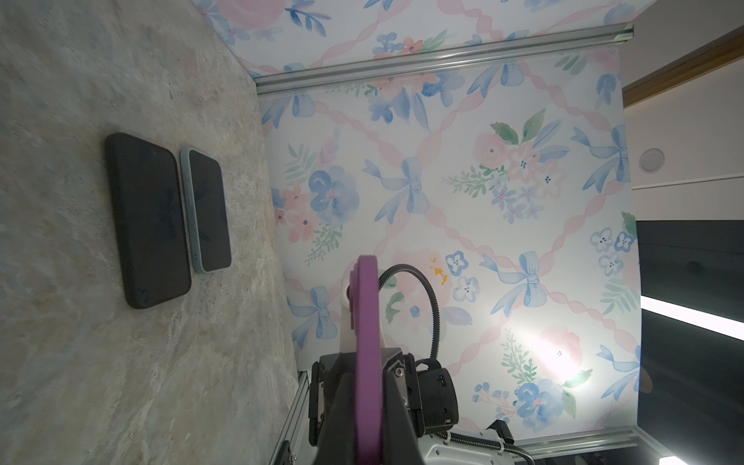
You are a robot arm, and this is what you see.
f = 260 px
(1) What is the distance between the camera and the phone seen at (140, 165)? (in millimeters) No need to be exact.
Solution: Looks like 249 mm.
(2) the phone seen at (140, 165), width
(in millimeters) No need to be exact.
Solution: Somewhere near 67 mm.
